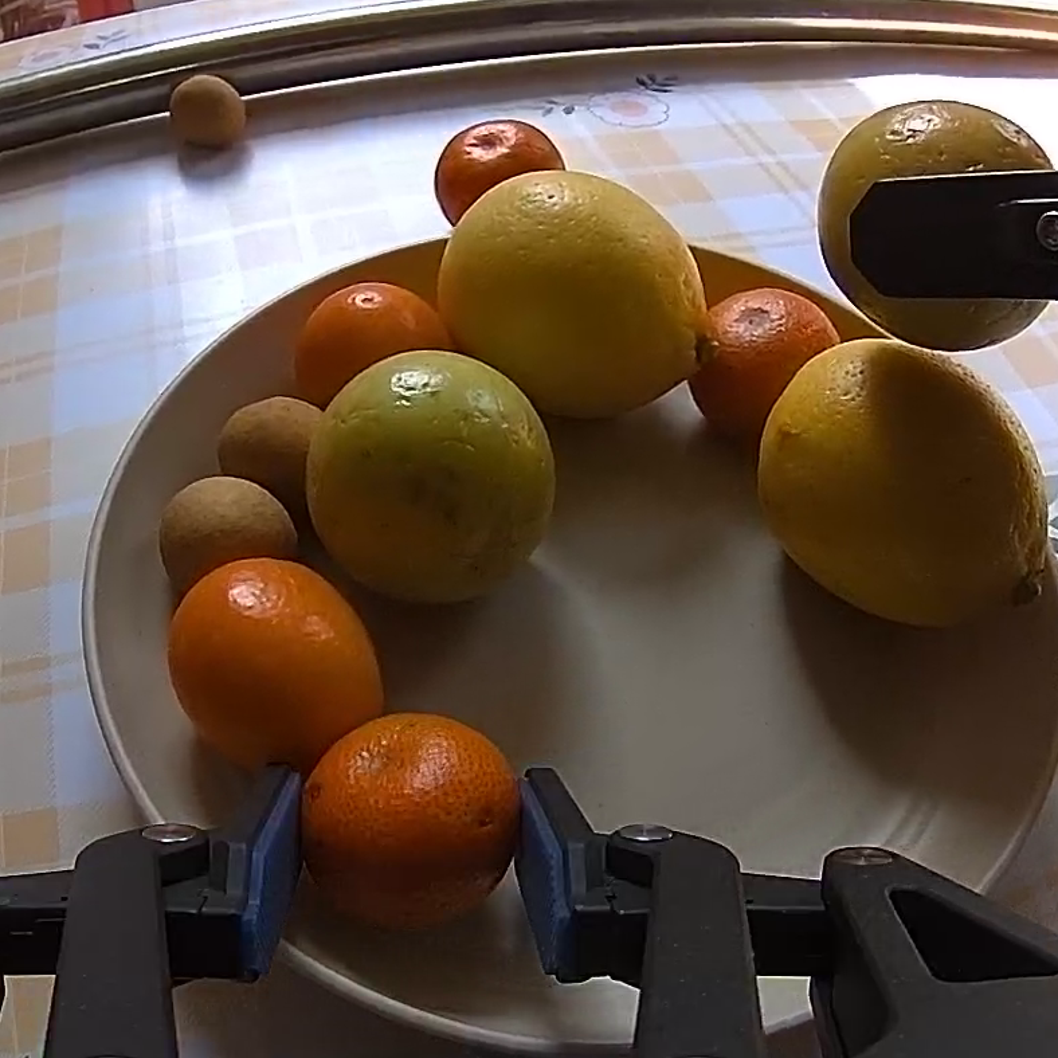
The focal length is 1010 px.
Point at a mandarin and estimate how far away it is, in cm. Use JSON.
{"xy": [410, 819], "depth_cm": 13.3}
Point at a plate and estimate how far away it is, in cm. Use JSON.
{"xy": [692, 718], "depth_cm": 18.7}
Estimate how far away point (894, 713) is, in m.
0.181
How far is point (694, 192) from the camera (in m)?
0.305
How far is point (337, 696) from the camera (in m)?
0.164
